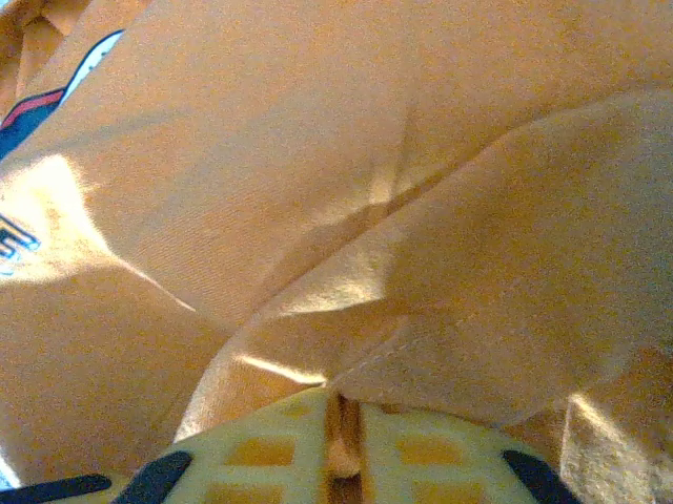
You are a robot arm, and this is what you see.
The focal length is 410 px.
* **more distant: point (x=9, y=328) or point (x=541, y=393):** point (x=9, y=328)
